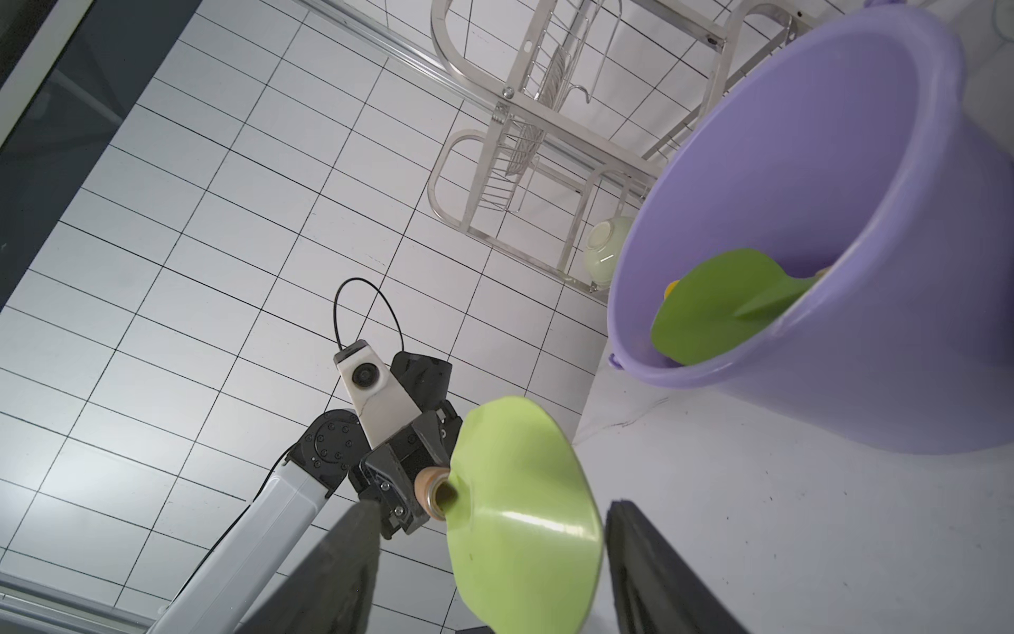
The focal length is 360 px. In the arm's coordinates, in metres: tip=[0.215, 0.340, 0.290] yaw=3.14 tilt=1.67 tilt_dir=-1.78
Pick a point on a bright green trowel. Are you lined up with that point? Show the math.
Bright green trowel: at (708, 307)
Spot straight below the gripper: below the image
Offset right in the image ≈ 0.081 m
Offset up in the image ≈ 0.130 m
Image right, in the arm's axes = (cos(yaw), sin(yaw)) = (cos(3.14), sin(3.14)) = (-1.000, 0.002)
Image up, in the arm's axes = (-sin(yaw), cos(yaw)) = (-0.002, -1.000)
Move = offset right · image right + offset up · image up = 0.081 · (-1.000, 0.002) + 0.130 · (-0.002, -1.000) = (-0.081, -0.130) m
New position = tip + move = (0.215, 0.340) + (-0.081, -0.130) = (0.134, 0.210) m
Length of the move = √((-0.081)² + (-0.130)²) = 0.153 m
Lined up (within 0.02 m)? 0.153 ≥ 0.02, so no
